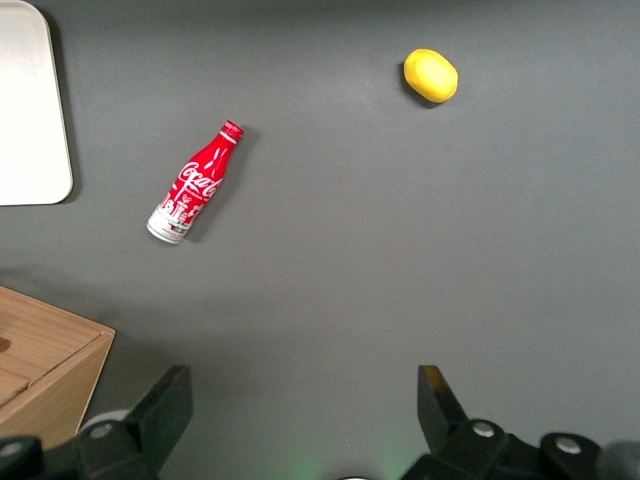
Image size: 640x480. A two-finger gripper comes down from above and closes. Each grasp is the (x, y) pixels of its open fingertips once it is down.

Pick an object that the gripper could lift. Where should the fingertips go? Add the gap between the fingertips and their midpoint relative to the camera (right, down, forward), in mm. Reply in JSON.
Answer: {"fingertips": [[179, 166], [221, 196]], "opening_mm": 72, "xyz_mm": [-180, -86, 559]}

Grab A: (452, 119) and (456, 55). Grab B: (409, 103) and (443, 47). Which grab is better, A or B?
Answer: B

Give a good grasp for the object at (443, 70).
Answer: [[413, 100], [443, 53]]

